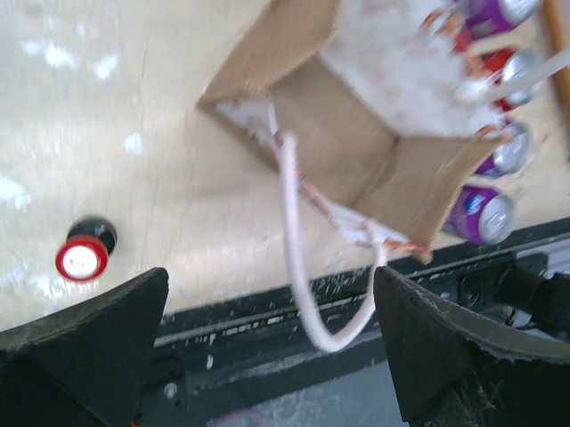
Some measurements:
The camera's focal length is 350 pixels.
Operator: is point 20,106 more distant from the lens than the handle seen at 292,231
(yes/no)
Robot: Yes
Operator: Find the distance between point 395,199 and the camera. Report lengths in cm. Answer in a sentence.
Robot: Point 395,199 has a depth from the camera of 35.0 cm.
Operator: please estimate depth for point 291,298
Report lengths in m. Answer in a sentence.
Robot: Point 291,298 sits 0.429 m from the camera.
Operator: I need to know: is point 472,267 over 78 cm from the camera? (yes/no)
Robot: No
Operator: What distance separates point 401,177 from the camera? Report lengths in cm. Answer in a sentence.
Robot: From the viewpoint of this photo, point 401,177 is 36.3 cm away.
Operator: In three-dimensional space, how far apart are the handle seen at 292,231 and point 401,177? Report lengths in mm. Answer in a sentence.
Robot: The vector from the handle seen at 292,231 to point 401,177 has a length of 210 mm.
